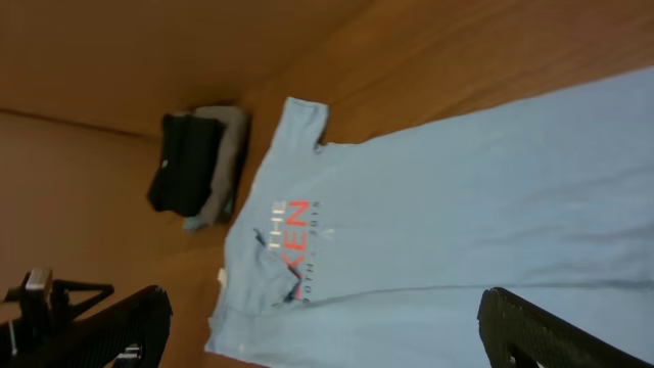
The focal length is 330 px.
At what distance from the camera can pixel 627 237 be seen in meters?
0.276

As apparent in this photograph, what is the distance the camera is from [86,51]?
0.672 metres

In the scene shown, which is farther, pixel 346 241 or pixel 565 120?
pixel 346 241

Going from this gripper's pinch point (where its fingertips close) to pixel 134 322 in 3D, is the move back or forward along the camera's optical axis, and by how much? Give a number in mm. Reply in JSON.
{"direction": "back", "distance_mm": 17}

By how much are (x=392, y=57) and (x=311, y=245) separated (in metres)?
0.324

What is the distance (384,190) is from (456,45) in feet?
0.702

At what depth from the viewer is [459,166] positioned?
39.6 cm

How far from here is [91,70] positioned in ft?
2.384

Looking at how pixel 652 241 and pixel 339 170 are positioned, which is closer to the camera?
pixel 652 241

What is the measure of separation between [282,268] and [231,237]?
0.202 metres

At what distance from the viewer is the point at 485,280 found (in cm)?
34.7

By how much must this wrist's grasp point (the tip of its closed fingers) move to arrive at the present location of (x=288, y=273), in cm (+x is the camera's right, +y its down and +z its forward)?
(-6.0, 12.0, 47.2)

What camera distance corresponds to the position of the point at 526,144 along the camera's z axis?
34.8 cm

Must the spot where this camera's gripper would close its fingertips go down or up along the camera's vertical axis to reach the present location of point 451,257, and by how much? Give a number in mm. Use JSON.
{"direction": "down", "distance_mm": 50}

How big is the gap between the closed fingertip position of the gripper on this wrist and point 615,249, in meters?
0.311

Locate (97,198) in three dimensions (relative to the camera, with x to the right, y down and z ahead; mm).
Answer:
(-654, 46, 949)

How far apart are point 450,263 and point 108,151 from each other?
100.1 cm

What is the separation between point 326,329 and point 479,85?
0.390 m

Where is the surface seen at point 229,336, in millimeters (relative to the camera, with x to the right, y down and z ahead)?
(-188, 306, 655)

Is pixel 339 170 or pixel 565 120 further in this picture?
pixel 339 170

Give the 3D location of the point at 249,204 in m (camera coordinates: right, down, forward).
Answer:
(-0.158, 0.047, 0.708)

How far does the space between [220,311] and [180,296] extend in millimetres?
216

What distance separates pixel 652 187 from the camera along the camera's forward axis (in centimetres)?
27.2

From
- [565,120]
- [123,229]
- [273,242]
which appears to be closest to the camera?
[565,120]

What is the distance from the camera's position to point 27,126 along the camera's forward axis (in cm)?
86.9

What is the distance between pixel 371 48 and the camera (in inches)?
21.57

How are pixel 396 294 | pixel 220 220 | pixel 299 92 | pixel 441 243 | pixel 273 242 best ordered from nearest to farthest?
1. pixel 441 243
2. pixel 396 294
3. pixel 273 242
4. pixel 299 92
5. pixel 220 220
